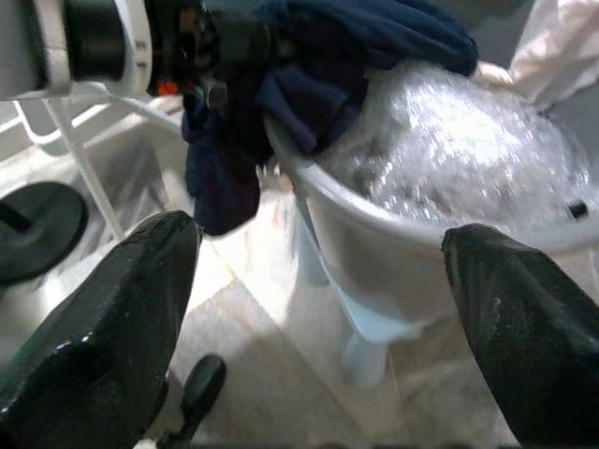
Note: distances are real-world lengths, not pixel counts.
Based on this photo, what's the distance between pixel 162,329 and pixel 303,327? ~72.1 cm
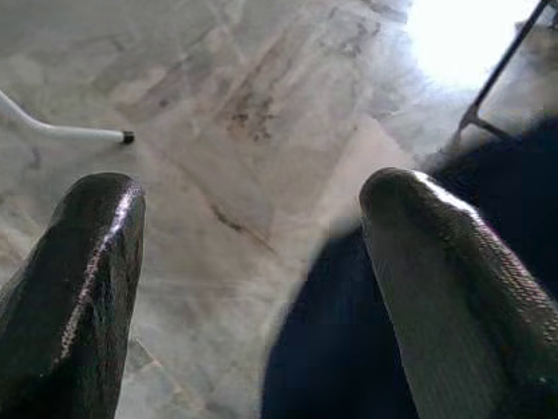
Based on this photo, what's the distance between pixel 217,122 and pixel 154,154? ~16.8 cm
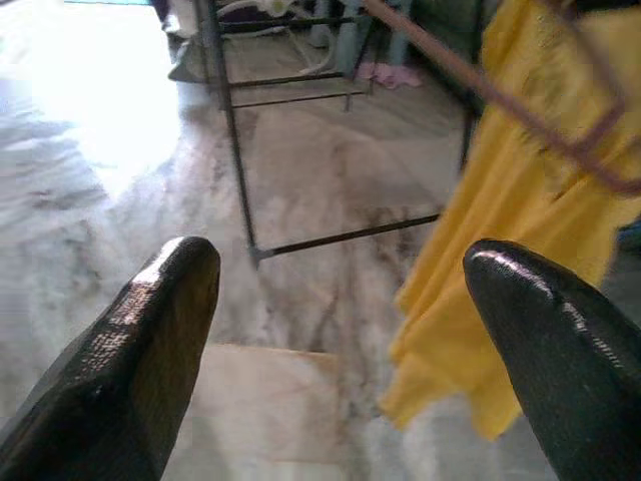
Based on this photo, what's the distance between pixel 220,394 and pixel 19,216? ~67.7 cm
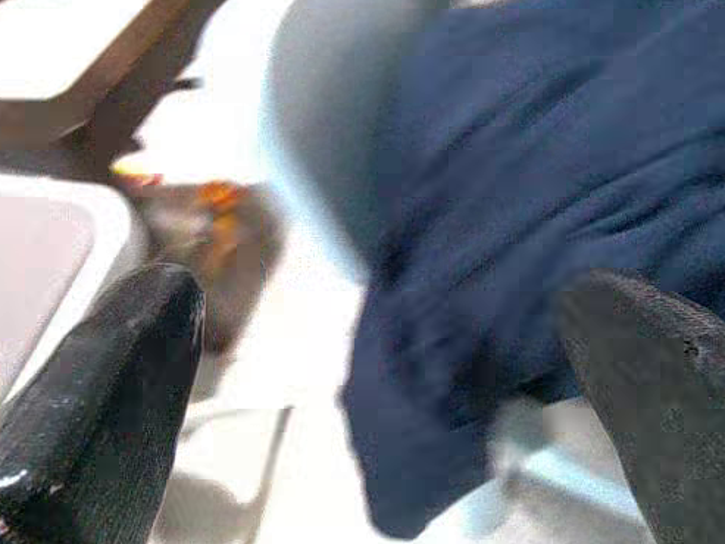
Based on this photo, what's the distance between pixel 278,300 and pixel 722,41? ~78.5 cm
